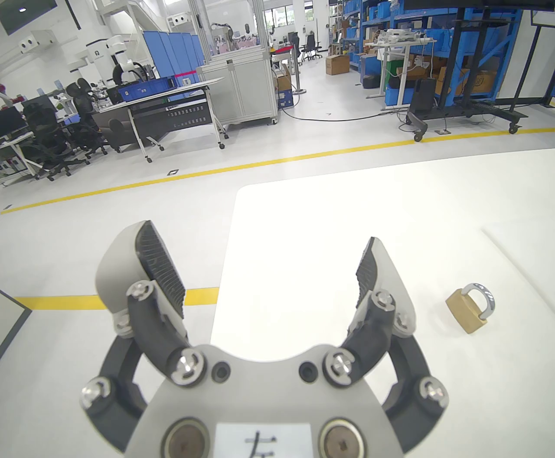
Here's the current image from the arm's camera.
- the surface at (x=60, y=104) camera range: 3.25 metres.
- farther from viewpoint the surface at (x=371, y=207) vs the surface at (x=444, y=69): The surface at (x=444, y=69).
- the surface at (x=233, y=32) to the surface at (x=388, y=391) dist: 3.69 metres.
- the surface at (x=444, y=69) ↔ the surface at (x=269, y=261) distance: 3.36 metres.
